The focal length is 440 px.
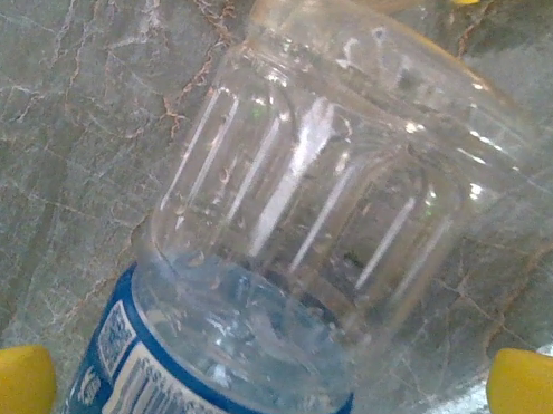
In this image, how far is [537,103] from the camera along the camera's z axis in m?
0.114

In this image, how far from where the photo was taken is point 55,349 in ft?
0.563

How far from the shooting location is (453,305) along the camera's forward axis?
12.6 centimetres

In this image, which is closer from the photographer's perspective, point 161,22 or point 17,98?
point 161,22

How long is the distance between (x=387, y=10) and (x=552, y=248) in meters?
0.079

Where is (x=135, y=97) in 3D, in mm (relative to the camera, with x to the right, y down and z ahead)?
(-48, -37, 147)

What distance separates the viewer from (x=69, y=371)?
0.562 ft

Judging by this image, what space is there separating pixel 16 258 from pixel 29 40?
0.084 meters

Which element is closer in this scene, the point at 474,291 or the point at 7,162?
the point at 474,291

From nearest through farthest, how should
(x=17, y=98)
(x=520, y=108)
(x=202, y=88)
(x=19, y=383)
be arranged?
(x=19, y=383), (x=520, y=108), (x=202, y=88), (x=17, y=98)

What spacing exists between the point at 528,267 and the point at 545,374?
0.155 ft

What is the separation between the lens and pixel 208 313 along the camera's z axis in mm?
88

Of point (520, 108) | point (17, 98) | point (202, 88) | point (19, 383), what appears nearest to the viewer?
point (19, 383)

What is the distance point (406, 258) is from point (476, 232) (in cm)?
2.0

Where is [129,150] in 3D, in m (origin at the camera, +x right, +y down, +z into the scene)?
(-0.051, -0.020, 0.150)

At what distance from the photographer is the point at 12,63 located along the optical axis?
0.160 meters

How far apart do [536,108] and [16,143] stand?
175mm

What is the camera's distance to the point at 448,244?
12.4 centimetres

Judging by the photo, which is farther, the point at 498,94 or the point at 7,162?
the point at 7,162

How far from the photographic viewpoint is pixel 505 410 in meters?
0.089

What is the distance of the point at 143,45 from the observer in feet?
0.472

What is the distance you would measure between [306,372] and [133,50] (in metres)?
0.116

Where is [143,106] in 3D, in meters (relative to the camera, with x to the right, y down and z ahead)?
(-0.045, -0.034, 0.147)
